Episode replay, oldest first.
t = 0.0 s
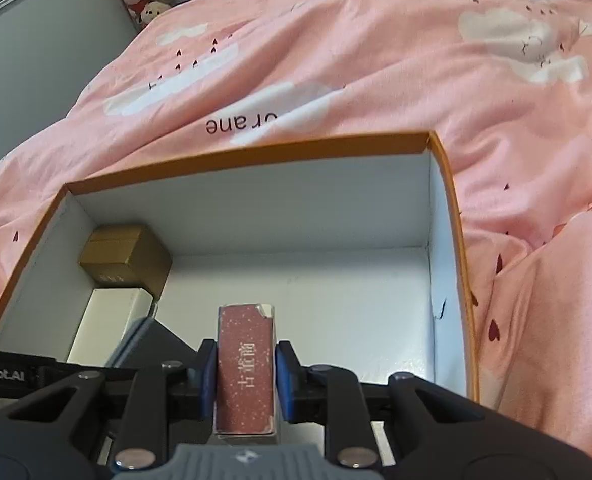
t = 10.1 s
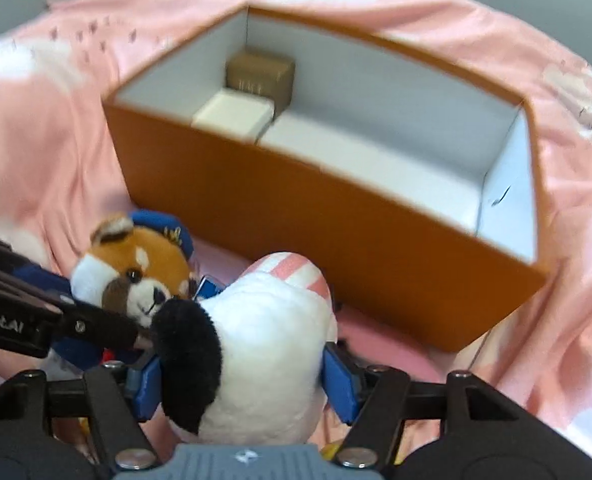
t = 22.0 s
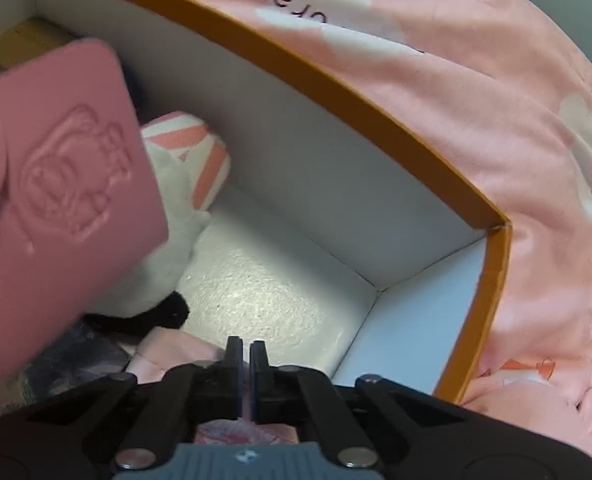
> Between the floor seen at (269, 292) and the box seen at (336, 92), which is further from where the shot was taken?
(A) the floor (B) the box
(A) the floor
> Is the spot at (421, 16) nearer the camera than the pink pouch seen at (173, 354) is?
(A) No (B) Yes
(A) No
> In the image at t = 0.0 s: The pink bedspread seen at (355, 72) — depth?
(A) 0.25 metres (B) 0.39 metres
(B) 0.39 metres
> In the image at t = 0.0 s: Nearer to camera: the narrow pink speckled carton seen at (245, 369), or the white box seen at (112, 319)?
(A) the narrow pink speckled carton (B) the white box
(A) the narrow pink speckled carton
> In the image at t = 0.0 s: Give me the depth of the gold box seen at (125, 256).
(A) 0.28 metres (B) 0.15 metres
(A) 0.28 metres
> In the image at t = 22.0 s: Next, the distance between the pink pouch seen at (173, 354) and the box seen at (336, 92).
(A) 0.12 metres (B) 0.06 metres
(A) 0.12 metres
